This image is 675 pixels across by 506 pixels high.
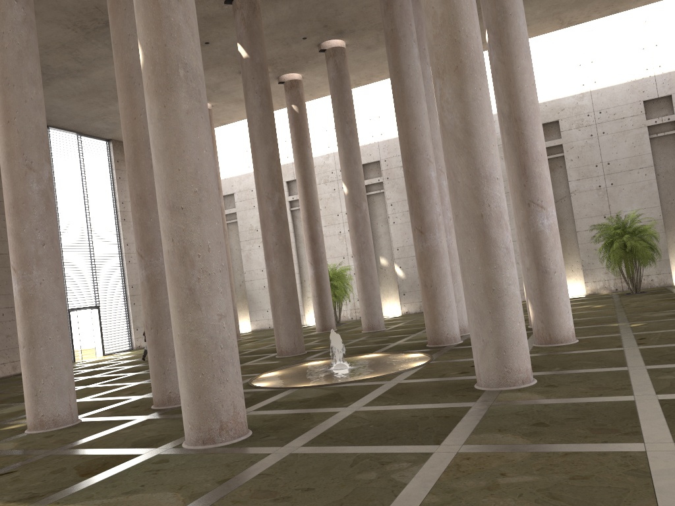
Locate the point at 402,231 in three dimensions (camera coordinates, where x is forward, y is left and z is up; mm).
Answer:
(27159, -3017, 995)

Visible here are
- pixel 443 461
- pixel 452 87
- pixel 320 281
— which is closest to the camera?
pixel 443 461

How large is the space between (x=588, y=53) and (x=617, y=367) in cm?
1917

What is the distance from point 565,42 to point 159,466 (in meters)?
23.8

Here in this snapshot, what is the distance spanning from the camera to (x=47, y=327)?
989cm

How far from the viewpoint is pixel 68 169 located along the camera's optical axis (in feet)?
88.0

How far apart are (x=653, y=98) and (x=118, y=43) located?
20.5 meters

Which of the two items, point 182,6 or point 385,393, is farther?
point 385,393

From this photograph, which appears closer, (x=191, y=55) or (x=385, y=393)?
(x=191, y=55)

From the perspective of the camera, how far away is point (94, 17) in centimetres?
1715

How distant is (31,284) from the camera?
987 centimetres

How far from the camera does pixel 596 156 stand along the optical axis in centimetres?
2375

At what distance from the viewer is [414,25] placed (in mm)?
14559

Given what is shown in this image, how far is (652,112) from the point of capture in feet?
75.8

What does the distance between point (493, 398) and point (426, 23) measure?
5.52 m

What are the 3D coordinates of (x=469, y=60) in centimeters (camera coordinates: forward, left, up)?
(843, -190, 277)

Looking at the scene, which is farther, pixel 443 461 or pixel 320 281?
pixel 320 281

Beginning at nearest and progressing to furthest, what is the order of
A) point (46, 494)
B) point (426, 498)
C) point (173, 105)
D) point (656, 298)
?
point (426, 498) < point (46, 494) < point (173, 105) < point (656, 298)

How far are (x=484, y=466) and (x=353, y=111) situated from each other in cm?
1746

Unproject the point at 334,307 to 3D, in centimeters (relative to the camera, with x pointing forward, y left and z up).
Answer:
(2645, 13, -246)

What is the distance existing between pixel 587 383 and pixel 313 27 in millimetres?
15715

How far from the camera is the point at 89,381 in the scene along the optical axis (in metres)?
16.8

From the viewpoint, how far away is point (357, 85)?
26103mm
